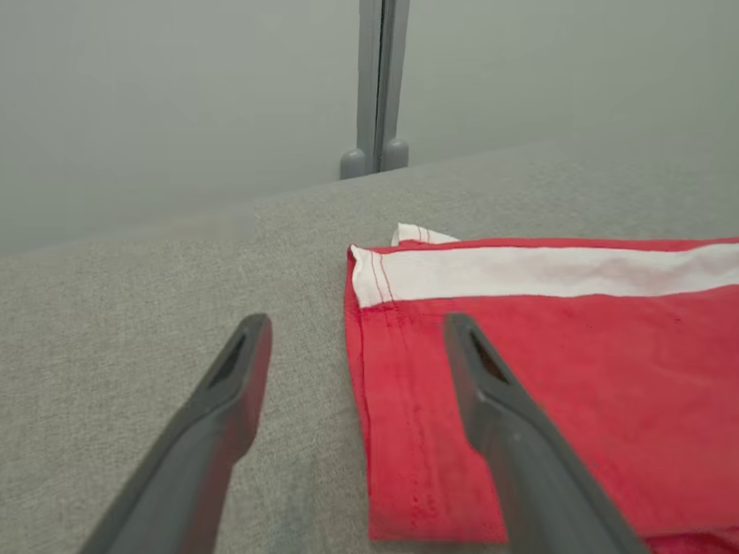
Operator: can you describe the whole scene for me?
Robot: a red cloth item with a white band is laid out on a grey, fabric-like surface and runs off the right side of the view. two dark gripper fingers come in from the bottom, one of them in front of the cloth. behind it all is a plain pale grey backdrop with a pair of grey upright posts near the top middle.
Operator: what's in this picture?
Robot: a piece of red fabric with a white band lies on a grey surface, with two dark gripper fingers reaching in from the bottom.
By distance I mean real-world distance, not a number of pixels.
Operator: Please give distance of point x=525, y=107 from point x=611, y=421. Answer in a sentence.
Robot: The distance separating point x=525, y=107 and point x=611, y=421 is roughly 26.2 inches.
Operator: Estimate the camera's range to point x=387, y=201. Answer in a sentence.
Robot: The distance from the camera to point x=387, y=201 is 12.0 inches.
Operator: Depth estimate for the shorts located at x=642, y=399, please. Answer in a sentence.
Robot: The camera is separated from the shorts located at x=642, y=399 by 6.3 inches.
Operator: Need to know the nearer one: point x=214, y=497 or point x=617, y=474. Answer in a sentence.
Robot: Of point x=214, y=497 and point x=617, y=474, the one in front from the camera's view is point x=214, y=497.
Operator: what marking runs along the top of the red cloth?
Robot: a white stripe runs along near its upper edge.
